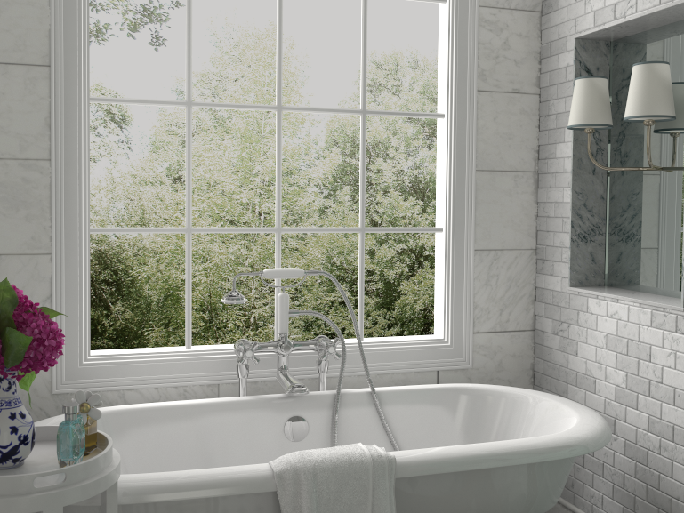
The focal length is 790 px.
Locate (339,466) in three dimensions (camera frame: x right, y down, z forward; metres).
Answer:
(-0.01, 0.60, 2.29)

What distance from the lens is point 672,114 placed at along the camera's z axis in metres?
2.85

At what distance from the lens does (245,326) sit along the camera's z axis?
8.54 meters

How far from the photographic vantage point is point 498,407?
3.27m

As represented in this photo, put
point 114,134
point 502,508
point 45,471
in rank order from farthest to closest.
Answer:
point 114,134 > point 502,508 > point 45,471

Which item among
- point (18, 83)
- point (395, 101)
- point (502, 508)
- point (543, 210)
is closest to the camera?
point (502, 508)

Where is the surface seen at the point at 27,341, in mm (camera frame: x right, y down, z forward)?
(-733, 198, 1839)

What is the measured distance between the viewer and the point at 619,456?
318cm

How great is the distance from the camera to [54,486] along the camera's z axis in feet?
5.96

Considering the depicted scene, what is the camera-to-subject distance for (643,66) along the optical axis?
286cm

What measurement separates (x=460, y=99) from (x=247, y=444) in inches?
69.8

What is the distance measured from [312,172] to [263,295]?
145 centimetres

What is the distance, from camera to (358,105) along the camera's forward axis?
8.75 metres

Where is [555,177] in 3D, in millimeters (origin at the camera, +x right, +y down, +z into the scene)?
(972, -361, 3582)

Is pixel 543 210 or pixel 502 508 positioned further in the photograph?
pixel 543 210

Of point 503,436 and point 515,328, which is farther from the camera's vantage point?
point 515,328

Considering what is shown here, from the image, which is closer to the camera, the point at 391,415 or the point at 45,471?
the point at 45,471

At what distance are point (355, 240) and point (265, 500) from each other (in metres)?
6.60

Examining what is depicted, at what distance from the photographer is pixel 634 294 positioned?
321 cm

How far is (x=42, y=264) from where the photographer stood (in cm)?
307

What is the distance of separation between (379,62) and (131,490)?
23.8 ft

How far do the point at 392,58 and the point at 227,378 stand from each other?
625 centimetres

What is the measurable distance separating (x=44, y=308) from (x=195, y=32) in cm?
668
